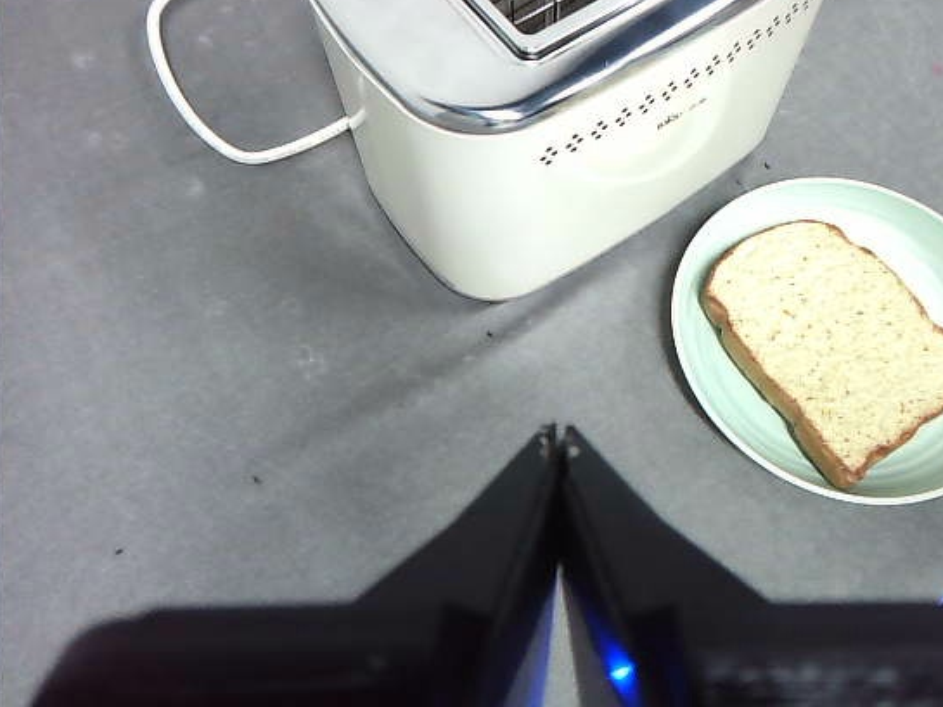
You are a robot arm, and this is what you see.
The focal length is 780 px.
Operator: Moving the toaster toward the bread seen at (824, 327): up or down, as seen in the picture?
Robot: down
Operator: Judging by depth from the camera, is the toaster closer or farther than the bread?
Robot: closer
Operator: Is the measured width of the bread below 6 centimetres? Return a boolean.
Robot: false
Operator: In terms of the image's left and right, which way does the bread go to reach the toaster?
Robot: left
